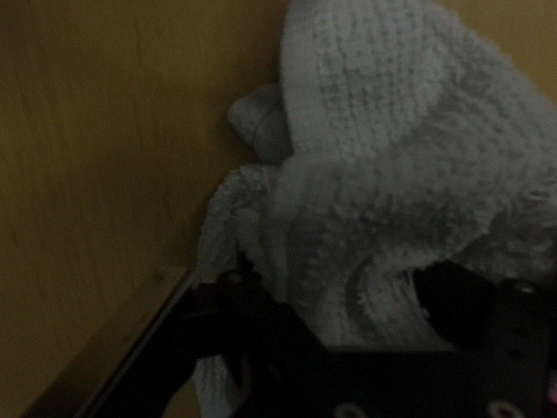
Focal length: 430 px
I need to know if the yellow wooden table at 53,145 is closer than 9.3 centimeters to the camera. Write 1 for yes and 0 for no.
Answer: 0
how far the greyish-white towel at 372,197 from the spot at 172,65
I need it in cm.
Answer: 10.1 centimeters
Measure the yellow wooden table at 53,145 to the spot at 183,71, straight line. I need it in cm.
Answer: 7.0 centimeters
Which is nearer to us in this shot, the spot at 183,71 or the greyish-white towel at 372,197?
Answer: the greyish-white towel at 372,197
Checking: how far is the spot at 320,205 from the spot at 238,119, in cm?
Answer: 5.8 centimeters
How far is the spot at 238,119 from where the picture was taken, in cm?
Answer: 16.3 centimeters
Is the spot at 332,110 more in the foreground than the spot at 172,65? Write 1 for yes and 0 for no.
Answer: 1
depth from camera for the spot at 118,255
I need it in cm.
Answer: 20.1 centimeters
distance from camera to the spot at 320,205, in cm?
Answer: 12.4 centimeters
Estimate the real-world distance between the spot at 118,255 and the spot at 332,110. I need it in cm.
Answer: 12.7 centimeters
